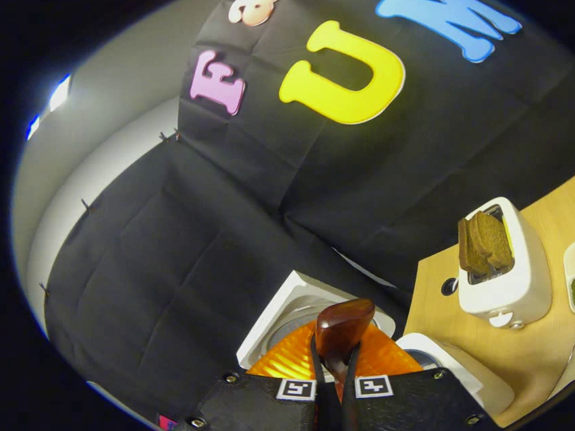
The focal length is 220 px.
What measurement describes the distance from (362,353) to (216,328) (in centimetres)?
95.3

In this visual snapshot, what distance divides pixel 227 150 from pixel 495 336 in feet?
3.324

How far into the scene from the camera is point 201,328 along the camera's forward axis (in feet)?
2.604

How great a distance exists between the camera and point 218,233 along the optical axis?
3.355 feet

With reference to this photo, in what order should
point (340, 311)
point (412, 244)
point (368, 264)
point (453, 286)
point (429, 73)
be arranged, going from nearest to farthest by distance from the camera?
point (340, 311) < point (429, 73) < point (453, 286) < point (412, 244) < point (368, 264)

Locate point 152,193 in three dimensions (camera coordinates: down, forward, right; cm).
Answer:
(-13.9, 98.4, -72.3)

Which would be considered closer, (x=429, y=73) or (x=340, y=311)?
(x=340, y=311)

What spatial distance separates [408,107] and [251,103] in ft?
1.581

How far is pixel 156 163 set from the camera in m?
0.987

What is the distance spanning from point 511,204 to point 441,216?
1.182ft

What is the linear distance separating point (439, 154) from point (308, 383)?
627 mm

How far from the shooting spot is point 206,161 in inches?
34.94

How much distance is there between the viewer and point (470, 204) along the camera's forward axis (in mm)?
482

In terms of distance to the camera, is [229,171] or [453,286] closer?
[453,286]

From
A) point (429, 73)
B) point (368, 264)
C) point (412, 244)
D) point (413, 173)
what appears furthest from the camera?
point (368, 264)

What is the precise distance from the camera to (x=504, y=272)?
7.05 inches

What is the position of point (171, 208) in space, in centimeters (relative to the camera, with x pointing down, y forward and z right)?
(-5.0, 99.9, -59.8)

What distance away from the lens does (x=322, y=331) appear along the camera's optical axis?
0.084m

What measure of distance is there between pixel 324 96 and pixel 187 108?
59.7 cm

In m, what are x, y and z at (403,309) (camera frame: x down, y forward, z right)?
(0.510, 0.834, 0.530)

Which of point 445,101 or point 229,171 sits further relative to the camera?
point 229,171

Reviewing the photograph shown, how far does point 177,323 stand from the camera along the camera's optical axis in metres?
0.766

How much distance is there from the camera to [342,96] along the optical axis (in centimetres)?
50.3
